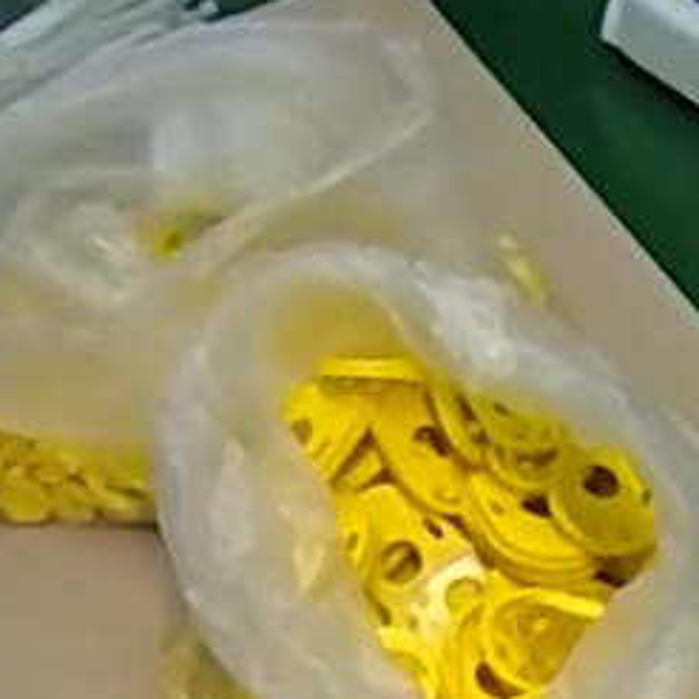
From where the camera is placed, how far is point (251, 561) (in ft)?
1.527

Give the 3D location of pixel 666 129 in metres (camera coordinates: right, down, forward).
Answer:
(0.163, -0.113, 0.821)

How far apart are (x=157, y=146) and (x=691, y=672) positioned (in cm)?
31.6

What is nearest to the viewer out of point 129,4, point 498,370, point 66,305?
point 498,370

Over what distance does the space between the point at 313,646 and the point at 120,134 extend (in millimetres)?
251

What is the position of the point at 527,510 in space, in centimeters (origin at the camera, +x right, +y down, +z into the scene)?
(5.7, 5.1, 52.4)

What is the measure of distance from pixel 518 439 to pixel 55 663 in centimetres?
18.5

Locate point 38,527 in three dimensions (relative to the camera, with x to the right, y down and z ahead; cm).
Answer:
(-11.0, 6.2, 58.2)

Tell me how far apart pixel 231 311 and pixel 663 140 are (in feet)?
1.171

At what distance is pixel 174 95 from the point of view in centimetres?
61.0

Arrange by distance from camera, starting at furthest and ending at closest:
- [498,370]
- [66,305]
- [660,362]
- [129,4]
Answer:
[129,4], [660,362], [66,305], [498,370]

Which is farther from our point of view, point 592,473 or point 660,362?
point 660,362

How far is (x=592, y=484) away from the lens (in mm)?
523

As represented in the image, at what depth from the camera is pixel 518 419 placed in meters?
0.529

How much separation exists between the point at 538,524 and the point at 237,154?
199 millimetres

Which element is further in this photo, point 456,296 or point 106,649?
point 106,649

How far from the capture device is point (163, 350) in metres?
0.546

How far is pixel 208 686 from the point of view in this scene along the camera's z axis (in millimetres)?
489

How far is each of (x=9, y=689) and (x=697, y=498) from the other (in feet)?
0.932

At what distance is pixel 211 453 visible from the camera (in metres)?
0.503

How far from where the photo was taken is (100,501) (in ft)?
1.883

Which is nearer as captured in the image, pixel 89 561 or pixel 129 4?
pixel 89 561

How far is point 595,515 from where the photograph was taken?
510 mm
